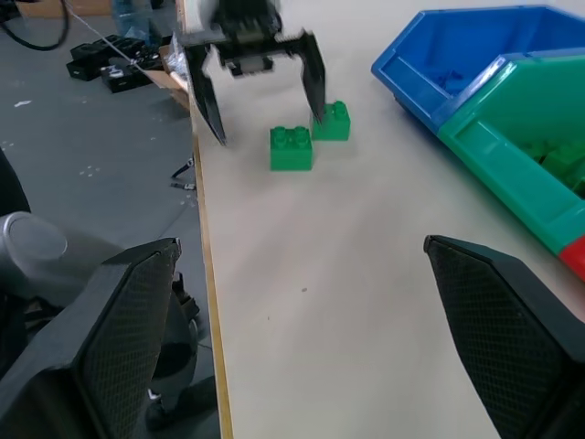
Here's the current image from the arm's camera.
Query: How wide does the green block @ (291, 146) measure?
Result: Around 3.1 centimeters across.
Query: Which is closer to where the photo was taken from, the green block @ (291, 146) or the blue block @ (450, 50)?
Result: The green block is closer.
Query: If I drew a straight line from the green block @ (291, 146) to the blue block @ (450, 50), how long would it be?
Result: Best guess: 20.1 centimeters.
